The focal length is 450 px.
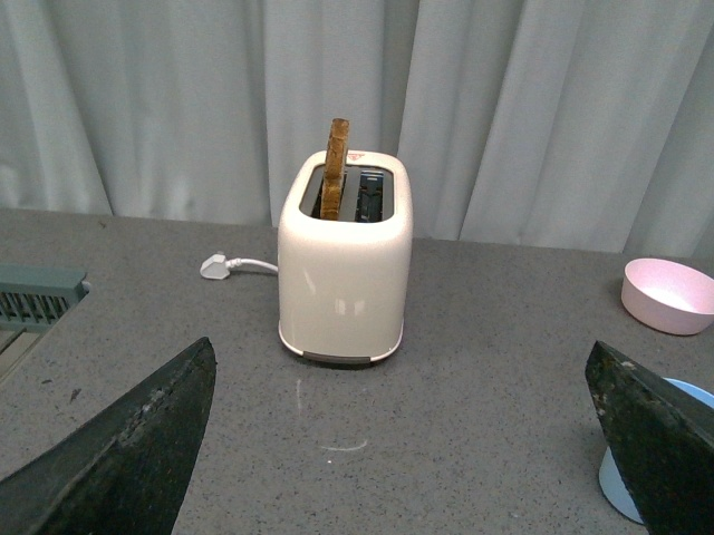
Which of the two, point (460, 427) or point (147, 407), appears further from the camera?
point (460, 427)

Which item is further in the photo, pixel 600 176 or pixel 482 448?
pixel 600 176

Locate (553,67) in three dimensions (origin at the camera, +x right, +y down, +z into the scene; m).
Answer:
(0.248, -0.260, 0.554)

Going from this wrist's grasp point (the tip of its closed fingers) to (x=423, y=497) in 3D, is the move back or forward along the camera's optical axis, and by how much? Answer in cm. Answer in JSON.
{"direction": "forward", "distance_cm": 25.5}

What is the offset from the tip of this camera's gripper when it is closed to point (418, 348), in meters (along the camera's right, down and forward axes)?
(0.060, 0.065, 0.399)

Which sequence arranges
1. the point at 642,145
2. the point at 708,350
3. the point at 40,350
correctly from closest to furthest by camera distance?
the point at 40,350 < the point at 708,350 < the point at 642,145

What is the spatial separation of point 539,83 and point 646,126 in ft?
0.534

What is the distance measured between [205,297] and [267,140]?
0.259 metres

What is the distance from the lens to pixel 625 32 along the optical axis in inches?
20.97

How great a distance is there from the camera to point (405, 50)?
58.7cm

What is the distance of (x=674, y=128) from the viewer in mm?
617

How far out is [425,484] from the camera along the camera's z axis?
366 millimetres

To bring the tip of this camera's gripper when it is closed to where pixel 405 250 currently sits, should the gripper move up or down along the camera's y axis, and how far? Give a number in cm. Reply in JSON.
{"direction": "up", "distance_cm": 4.0}

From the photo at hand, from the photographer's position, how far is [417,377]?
0.464m

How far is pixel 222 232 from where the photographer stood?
705 mm

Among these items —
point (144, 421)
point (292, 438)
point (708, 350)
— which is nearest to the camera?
point (144, 421)

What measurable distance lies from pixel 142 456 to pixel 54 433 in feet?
1.340

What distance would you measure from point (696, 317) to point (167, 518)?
61.5 cm

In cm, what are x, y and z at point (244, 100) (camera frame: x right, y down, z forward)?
(-15.7, -24.5, 62.6)

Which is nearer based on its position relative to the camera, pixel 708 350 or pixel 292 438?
pixel 292 438

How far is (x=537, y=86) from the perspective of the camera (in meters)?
0.567

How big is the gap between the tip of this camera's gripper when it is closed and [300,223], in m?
0.305

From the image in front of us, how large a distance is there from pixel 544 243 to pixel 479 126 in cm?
22.0

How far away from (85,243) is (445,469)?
0.599 metres

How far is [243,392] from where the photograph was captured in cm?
43.6

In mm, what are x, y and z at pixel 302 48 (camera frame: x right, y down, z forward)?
(-70, -295, 577)

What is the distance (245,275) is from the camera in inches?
23.78
